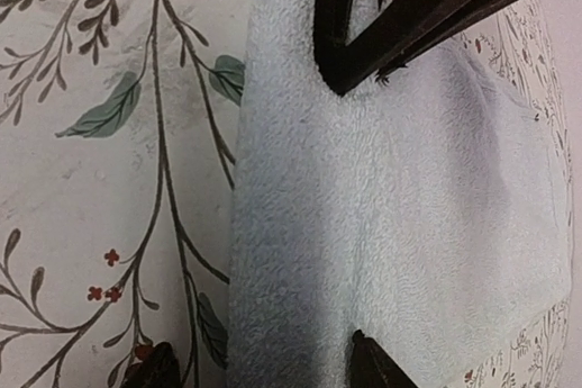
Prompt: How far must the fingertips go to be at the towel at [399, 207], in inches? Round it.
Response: 3 inches

